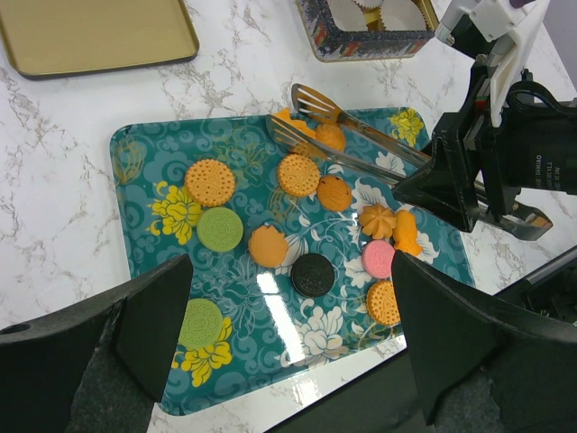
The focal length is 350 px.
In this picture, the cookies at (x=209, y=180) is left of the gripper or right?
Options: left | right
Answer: left
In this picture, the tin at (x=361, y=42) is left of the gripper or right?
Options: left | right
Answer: right
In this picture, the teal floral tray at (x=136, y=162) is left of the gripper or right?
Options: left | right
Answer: left
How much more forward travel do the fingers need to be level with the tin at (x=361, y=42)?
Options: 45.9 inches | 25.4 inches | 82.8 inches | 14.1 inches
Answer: 14.1 inches
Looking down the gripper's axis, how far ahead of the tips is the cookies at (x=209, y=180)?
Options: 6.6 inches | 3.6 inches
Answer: 6.6 inches
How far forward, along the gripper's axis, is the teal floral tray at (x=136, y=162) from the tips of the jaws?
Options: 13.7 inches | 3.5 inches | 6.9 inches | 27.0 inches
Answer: 6.9 inches
